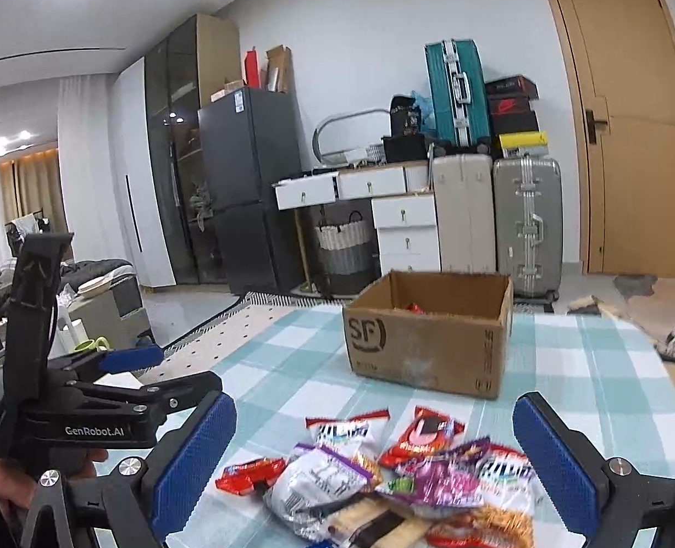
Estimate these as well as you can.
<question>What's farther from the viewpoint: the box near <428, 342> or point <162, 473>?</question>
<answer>The box near <428, 342></answer>
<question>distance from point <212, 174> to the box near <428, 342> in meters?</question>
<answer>2.62 m</answer>
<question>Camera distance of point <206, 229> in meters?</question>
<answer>2.93 m</answer>
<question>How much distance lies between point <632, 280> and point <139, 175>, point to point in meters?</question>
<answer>4.64 m</answer>
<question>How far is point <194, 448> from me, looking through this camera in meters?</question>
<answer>0.08 m</answer>
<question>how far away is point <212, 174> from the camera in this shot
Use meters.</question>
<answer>2.57 m</answer>
